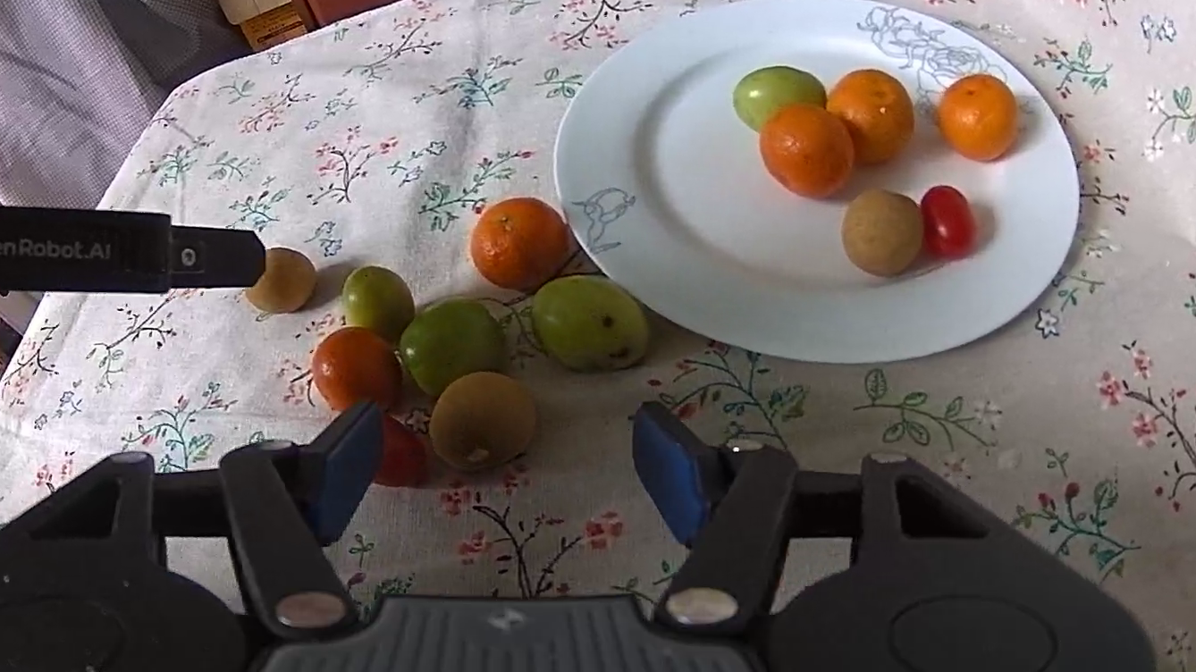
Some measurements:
Q1. The brownish round fruit located at (481, 421): how wide?
1) 1.7 cm
2) 3.1 cm
3) 0.9 cm
A1. 2)

Q2. The green fruit located at (591, 324): how wide?
1) 2.3 cm
2) 1.6 cm
3) 3.4 cm
4) 1.1 cm
A2. 3)

